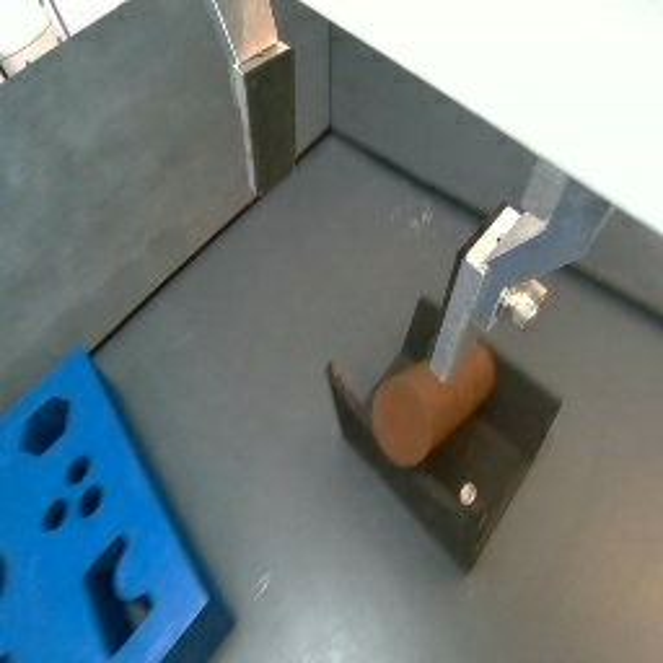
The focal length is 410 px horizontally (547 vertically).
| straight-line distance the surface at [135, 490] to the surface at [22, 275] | 0.240 m |
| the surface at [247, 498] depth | 0.325 m |
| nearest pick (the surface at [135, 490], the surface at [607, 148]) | the surface at [607, 148] |
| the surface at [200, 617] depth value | 0.247 m |
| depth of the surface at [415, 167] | 0.458 m |
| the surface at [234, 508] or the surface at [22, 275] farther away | the surface at [22, 275] |
